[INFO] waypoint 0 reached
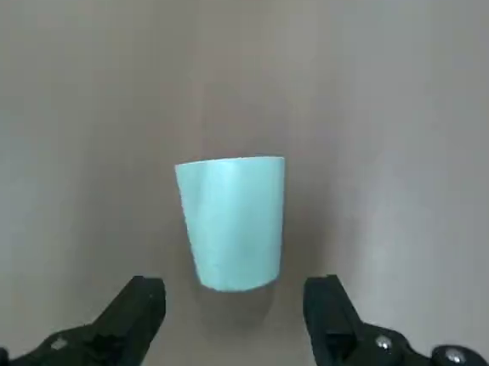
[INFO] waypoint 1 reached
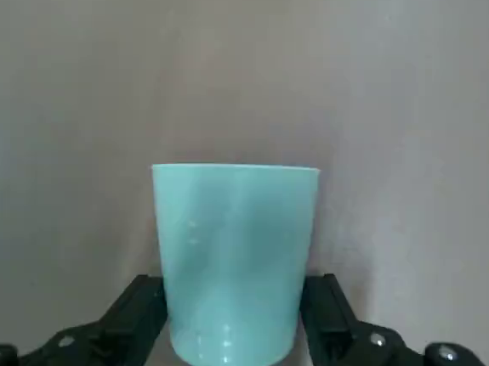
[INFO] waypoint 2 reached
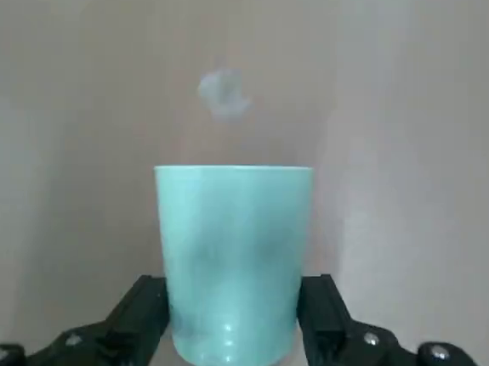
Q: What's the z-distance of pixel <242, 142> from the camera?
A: 26.4 centimeters
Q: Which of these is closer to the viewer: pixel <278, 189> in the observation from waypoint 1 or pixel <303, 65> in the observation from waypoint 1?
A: Pixel <278, 189> in the observation from waypoint 1
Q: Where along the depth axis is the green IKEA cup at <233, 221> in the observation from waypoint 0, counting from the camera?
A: 20.1 centimeters
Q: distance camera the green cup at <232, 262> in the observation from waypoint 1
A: 12.0 centimeters
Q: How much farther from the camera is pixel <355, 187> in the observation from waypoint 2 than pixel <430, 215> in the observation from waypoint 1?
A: 7.2 centimeters
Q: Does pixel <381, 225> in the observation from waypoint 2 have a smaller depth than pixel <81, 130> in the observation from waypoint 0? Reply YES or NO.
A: YES
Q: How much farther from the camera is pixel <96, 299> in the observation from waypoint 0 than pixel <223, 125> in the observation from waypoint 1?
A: 8.8 centimeters
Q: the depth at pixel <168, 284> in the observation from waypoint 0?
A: 27.0 centimeters
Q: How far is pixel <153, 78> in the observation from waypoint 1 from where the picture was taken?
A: 20.2 centimeters
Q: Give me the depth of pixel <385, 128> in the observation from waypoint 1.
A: 18.4 centimeters
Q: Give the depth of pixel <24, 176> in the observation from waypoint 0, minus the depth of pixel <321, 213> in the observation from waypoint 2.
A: 6.3 centimeters
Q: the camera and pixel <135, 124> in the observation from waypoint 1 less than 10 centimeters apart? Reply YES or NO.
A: NO
